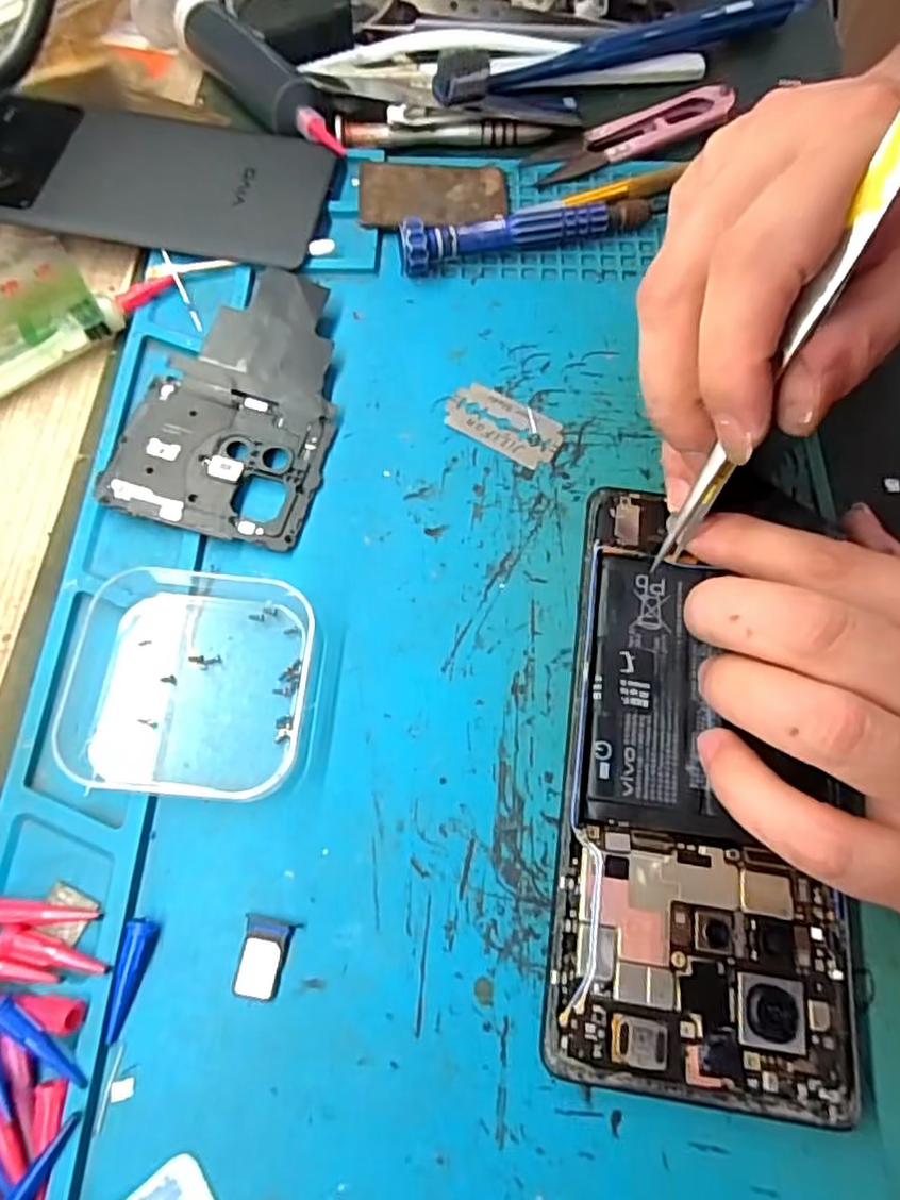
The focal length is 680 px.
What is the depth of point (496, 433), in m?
0.239
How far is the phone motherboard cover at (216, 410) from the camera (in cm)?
23.8
